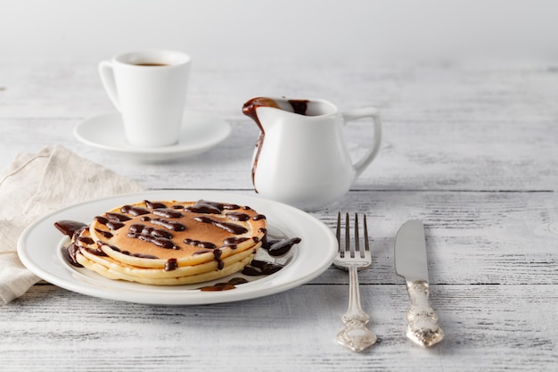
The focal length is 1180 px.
### Tell me if the white ceramic pitcher is farther away than the pancake at <170, 241>. Answer in JSON.
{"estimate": true}

### Please determine whether the white plate at <93, 284> is closer to the camera than the surface at <265, 159>. Answer in JSON.
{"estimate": true}

### The white saucer or the silver knife: which one is farther away from the camera? Answer in JSON.
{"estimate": "white saucer"}

### Of the surface at <184, 274> and the surface at <383, 173>, which sits deeper in the scene? Answer in JSON.
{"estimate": "surface at <383, 173>"}

### Estimate the camera's range to the surface at <141, 140>. In centimeters, please. Answer in JSON.
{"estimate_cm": 111.0}

### How much is the distance from the white ceramic pitcher at <307, 151> to the pancake at <170, 241> in centimeters? Answer in JSON.
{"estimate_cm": 19.4}

### Find the distance between the white plate at <93, 284> and the silver knife at <416, 284>. In centimeters, please. Answer in JSON.
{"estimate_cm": 21.9}

